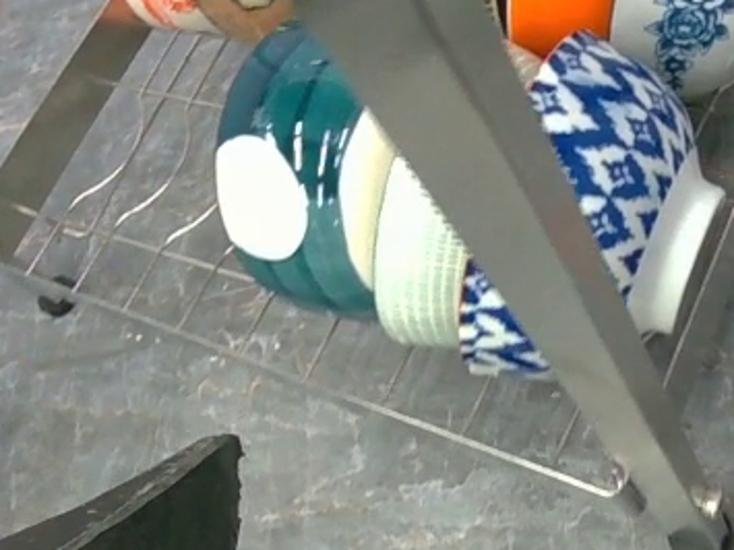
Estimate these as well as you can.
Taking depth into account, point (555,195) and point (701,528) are 17.6 cm apart.
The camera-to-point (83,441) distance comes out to 47.6 cm.
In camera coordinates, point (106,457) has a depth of 46.3 cm.
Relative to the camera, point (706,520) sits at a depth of 25.4 cm.
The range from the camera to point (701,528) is 26.5 cm.
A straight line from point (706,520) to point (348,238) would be 14.1 cm long.
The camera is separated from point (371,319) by 31.1 cm.
